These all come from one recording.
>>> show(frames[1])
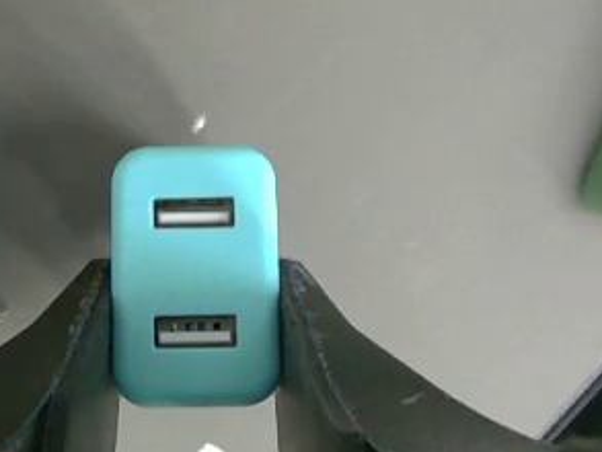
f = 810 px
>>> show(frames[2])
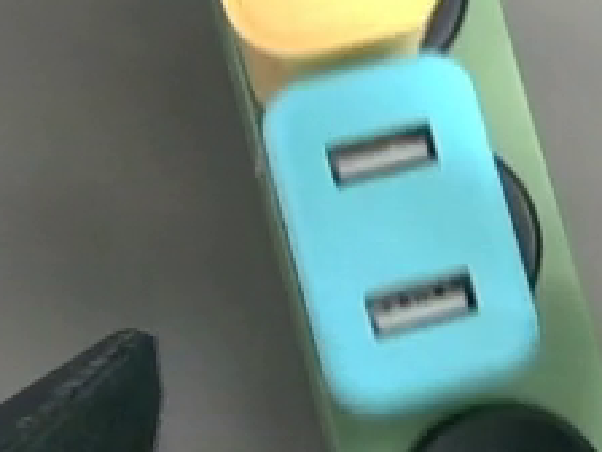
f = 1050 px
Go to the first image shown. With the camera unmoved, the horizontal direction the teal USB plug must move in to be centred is right.
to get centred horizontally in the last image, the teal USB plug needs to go left.
